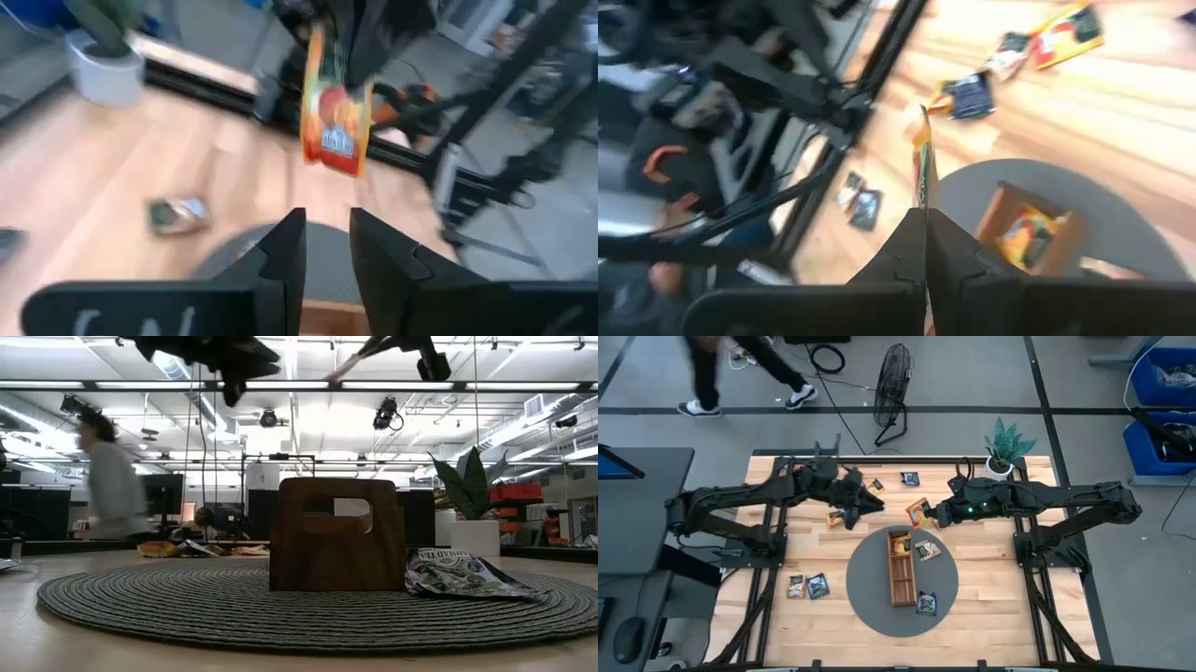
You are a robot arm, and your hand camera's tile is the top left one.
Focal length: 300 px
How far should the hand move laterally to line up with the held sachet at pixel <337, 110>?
Right by 1.2cm
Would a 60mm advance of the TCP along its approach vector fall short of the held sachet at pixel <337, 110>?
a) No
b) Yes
b) Yes
